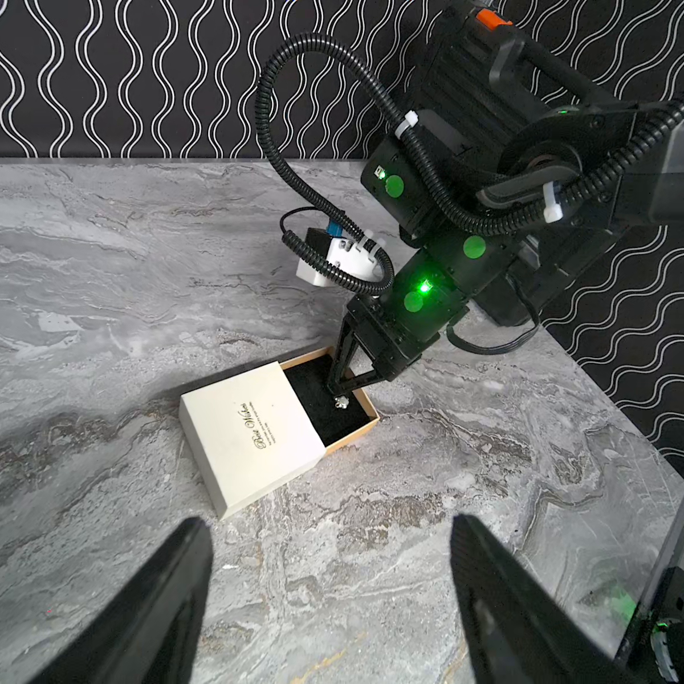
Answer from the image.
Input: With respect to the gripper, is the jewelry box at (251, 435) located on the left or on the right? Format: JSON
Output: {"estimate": "left"}
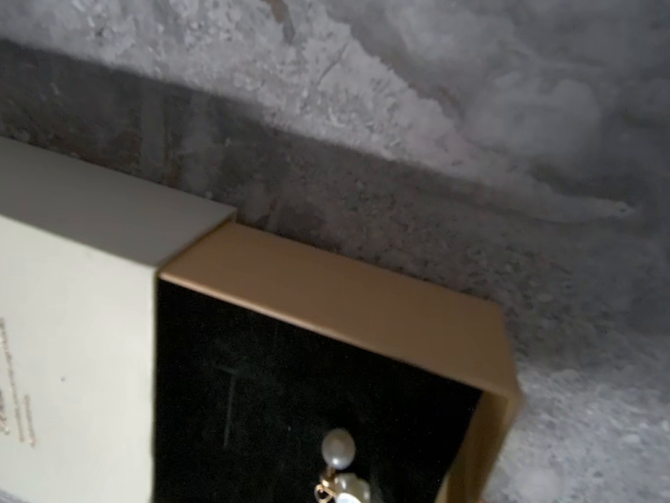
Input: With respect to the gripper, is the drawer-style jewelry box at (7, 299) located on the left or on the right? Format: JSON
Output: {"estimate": "left"}
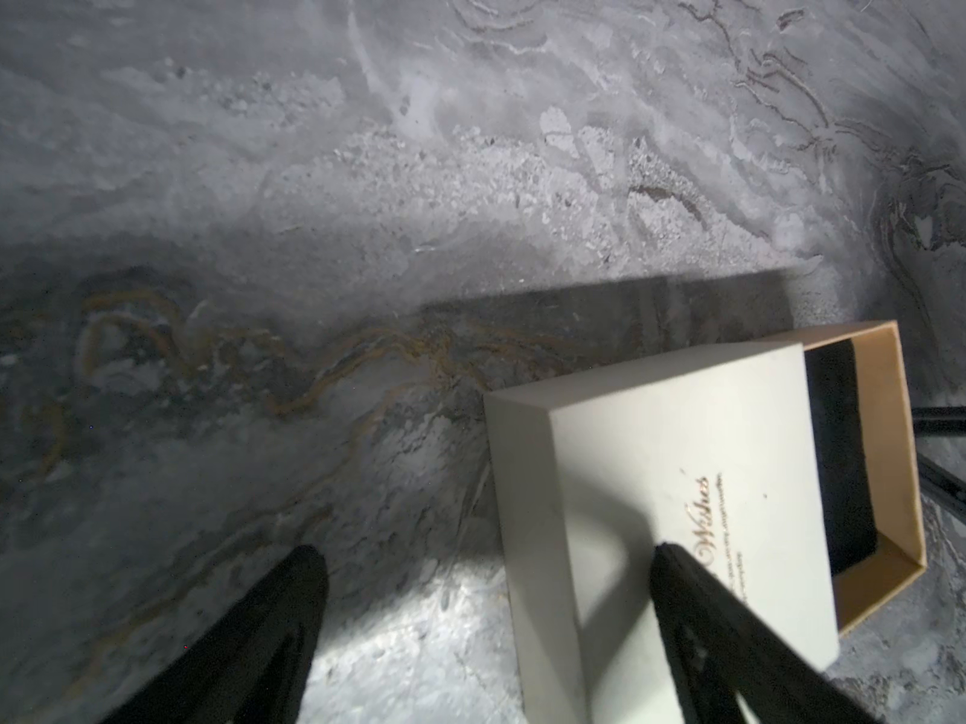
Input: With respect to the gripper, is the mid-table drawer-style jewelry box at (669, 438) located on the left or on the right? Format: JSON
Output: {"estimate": "right"}
